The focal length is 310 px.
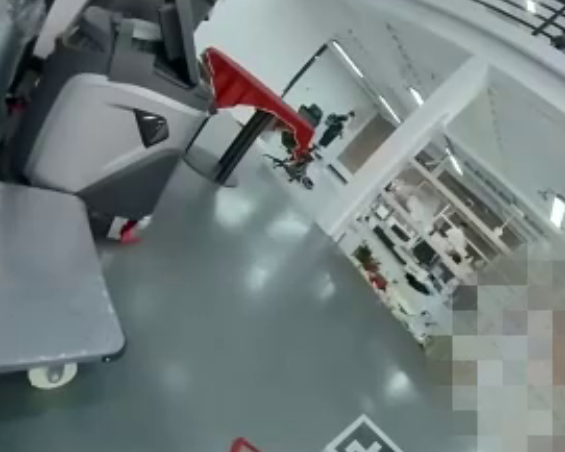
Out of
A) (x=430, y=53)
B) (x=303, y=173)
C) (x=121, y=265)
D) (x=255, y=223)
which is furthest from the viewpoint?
(x=303, y=173)

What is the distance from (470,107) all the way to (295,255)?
3863 millimetres

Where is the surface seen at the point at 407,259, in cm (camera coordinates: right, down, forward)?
(121.2, 29.8, 298.0)

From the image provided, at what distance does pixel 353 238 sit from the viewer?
11.482ft

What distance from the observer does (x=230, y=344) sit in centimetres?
128.4

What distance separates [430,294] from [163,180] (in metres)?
2.444

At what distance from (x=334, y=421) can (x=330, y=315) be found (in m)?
0.901

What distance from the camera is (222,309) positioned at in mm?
1453

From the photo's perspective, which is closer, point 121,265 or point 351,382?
point 121,265

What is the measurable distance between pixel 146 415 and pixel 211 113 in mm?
1099

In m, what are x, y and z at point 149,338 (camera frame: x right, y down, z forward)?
(-0.470, 0.352, 1.080)

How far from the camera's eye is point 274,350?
141.2 centimetres

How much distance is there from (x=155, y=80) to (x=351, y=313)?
1889mm

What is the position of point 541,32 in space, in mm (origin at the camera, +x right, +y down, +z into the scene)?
(2348, -2247, 2474)

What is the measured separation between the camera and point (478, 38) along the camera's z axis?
106.22 inches

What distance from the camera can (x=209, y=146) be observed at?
3232mm

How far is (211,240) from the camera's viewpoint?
1915mm

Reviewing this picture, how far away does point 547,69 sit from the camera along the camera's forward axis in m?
2.151

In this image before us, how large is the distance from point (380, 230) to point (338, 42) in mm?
5064

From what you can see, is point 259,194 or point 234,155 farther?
point 259,194

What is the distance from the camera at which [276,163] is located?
5676 millimetres

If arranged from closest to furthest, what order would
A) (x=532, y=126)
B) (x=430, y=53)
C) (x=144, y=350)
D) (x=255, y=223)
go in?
(x=144, y=350) < (x=255, y=223) < (x=532, y=126) < (x=430, y=53)

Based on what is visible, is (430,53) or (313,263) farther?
(430,53)
